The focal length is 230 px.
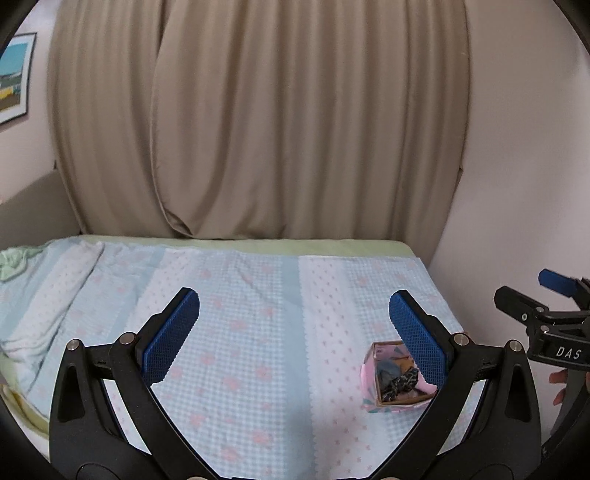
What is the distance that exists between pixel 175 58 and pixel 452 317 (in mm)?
1384

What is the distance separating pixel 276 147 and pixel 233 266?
19.47 inches

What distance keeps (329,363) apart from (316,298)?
24.0cm

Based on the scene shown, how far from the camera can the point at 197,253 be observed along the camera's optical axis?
0.900 m

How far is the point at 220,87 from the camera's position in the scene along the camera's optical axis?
67.6 cm

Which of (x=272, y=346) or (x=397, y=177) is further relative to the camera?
(x=397, y=177)

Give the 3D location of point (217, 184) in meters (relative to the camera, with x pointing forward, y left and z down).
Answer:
(0.885, 0.318, -0.180)

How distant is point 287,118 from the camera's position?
82.0 cm

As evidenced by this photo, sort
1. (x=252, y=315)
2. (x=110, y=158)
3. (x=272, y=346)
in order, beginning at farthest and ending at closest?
(x=110, y=158)
(x=252, y=315)
(x=272, y=346)

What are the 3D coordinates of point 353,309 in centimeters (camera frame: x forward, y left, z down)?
(69.7, -19.2, 26.4)

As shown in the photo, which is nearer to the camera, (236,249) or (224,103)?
(224,103)

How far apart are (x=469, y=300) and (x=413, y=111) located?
2.798ft

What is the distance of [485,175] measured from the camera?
25.68 inches

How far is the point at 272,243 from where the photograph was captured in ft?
3.307

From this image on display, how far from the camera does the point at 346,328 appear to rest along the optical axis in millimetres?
635

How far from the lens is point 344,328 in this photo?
63.5 centimetres

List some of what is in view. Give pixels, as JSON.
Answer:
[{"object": "crumpled pale green cloth", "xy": [13, 260]}]

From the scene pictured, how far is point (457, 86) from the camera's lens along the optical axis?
64.1 cm
